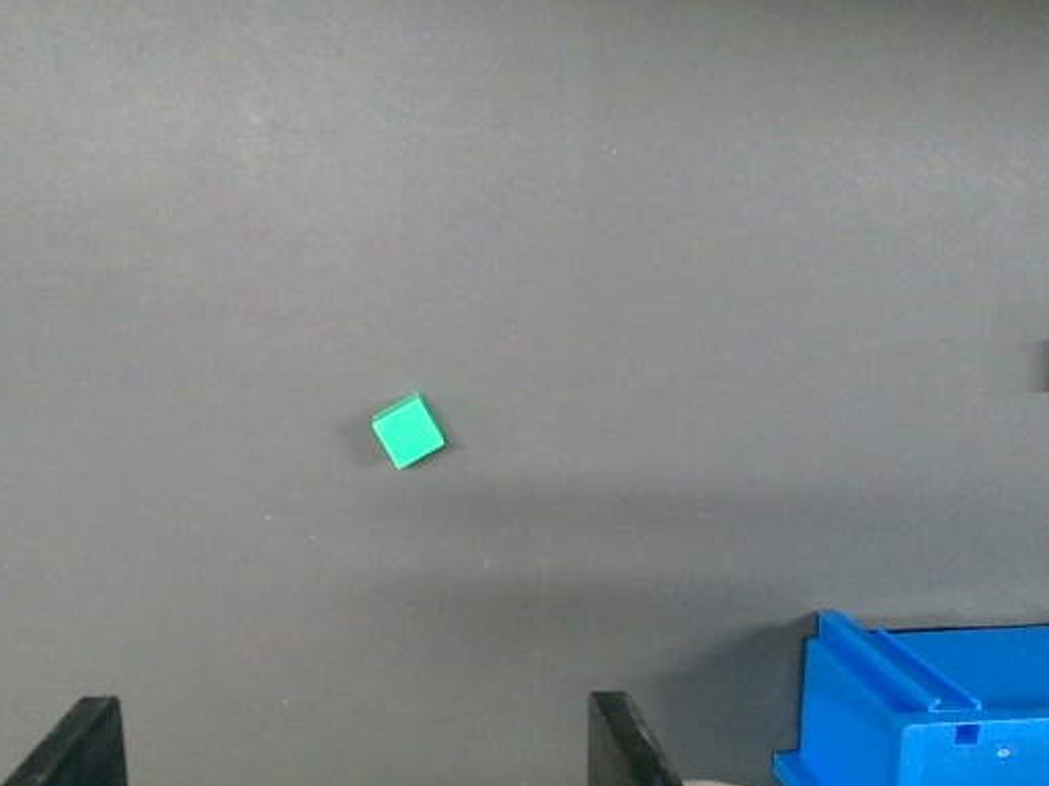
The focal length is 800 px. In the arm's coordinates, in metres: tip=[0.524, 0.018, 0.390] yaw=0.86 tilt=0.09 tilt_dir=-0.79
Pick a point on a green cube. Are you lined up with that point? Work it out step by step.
Green cube: pixel (409, 431)
Spot straight below the gripper: (397, 440)
Error right in the picture ≈ 0.008 m
Error up in the picture ≈ 0.006 m
Picture right, in the arm's axes = (cos(yaw), sin(yaw)) = (cos(0.86), sin(0.86)) = (0.652, 0.758)
Picture up, in the arm's axes = (-sin(yaw), cos(yaw)) = (-0.758, 0.652)
Move = error right × picture right + error up × picture up = 0.008 × (0.652, 0.758) + 0.006 × (-0.758, 0.652) = (0.001, 0.010) m
Goal = tip + move = (0.524, 0.018) + (0.001, 0.010) = (0.525, 0.028) m
Distance to move = √(0.001² + 0.010²) = 0.010 m
Lined up (within 0.02 m)? 0.010 < 0.02, so yes
